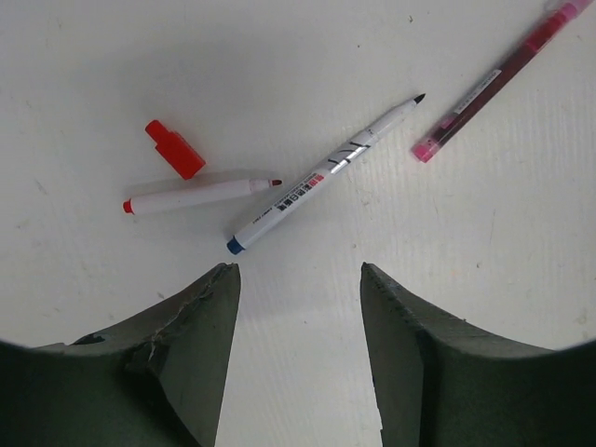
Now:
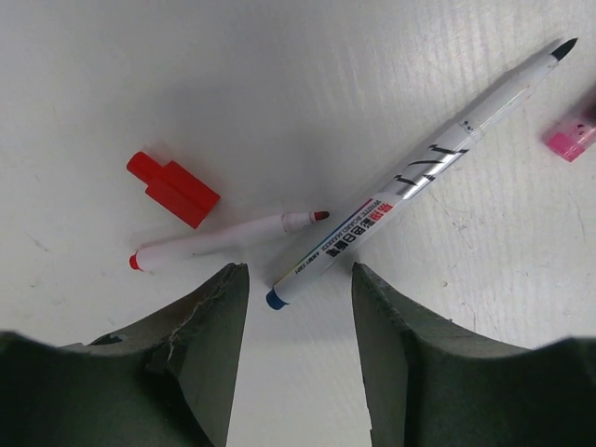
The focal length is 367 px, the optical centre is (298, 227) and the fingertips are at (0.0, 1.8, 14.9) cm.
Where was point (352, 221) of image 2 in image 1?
[297, 186]
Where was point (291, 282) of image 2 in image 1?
[249, 232]
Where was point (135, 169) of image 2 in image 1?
[150, 131]
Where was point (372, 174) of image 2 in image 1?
[311, 155]
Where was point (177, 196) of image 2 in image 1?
[177, 153]
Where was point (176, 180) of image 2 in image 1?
[176, 144]
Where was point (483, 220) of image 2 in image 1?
[379, 199]
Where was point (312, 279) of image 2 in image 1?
[265, 230]
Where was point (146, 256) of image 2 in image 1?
[138, 202]
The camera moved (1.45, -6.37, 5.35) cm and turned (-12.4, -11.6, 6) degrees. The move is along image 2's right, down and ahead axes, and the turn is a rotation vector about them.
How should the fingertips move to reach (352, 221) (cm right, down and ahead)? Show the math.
Same point in image 1: (297, 186)
Lens distortion: small
With the camera's turn undone = (297, 186) rotated by (12.4, 11.6, -6) degrees = (365, 97)
Disparity in y = 97 − 221 = -124 px
Pixels from centre = 97 − 227 = -130 px
Depth = (focal length × move down − pixels from centre × move ahead) / disparity = (367 × (-6.37) − (-130) × 5.35) / (-124) = (-2337.79 − (-695.5)) / (-124) = -1642.29 / (-124) = 13.2 cm
Right of the camera = (x − centre x) × depth / focal length = (352 − 298) × 13.2 / 367 = 1.9 cm
Down from the camera = (y − centre y) × depth / focal length = (221 − 227) × 13.2 / 367 = -0.2 cm
Offset = (right, down, depth) − fingertips = (1.9, -0.2, 13.2) − (0.0, 1.8, 14.9) = (1.9, -2.0, -1.7) cm
If I closed now, would that point be between the fingertips? no
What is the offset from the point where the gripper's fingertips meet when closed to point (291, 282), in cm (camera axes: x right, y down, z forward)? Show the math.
Same point in image 1: (249, 232)
Lens distortion: small
With the camera's turn undone = (249, 232) rotated by (12.4, 11.6, -6) degrees = (320, 153)
Disparity in y = 153 − 282 = -129 px
Pixels from centre = 153 − 227 = -74 px
Depth = (focal length × move down − pixels from centre × move ahead) / disparity = (367 × (-6.37) − (-74) × 5.35) / (-129) = (-2337.79 − (-395.9)) / (-129) = -1941.89 / (-129) = 15.1 cm
Right of the camera = (x − centre x) × depth / focal length = (291 − 298) × 15.1 / 367 = -0.3 cm
Down from the camera = (y − centre y) × depth / focal length = (282 − 227) × 15.1 / 367 = 2.3 cm
Offset = (right, down, depth) − fingertips = (-0.3, 2.3, 15.1) − (0.0, 1.8, 14.9) = (-0.3, 0.5, 0.2) cm
If I closed now, would that point be between the fingertips? yes
